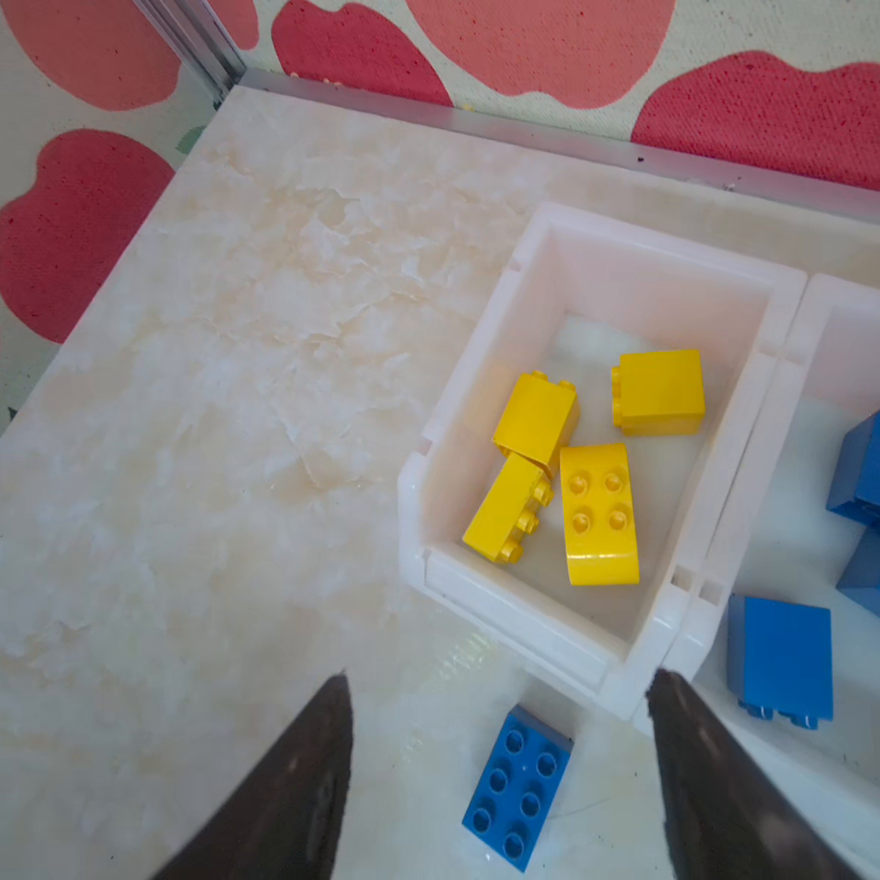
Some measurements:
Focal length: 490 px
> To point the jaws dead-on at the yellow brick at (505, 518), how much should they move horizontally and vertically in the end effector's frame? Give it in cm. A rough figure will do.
Go 1 centimeter right and 6 centimeters down.
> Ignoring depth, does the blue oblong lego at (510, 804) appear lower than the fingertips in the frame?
Yes.
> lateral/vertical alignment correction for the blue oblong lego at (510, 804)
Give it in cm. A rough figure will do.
It needs 1 centimeter right and 15 centimeters down.
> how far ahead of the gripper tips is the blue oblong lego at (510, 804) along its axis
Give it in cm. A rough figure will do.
Around 6 centimeters forward.
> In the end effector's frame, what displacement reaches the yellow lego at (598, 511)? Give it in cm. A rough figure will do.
It's 5 centimeters right, 5 centimeters down and 12 centimeters forward in the gripper's frame.
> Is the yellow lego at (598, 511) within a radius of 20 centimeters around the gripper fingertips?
yes
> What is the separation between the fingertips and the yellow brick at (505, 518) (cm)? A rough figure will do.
15 centimeters in a straight line.
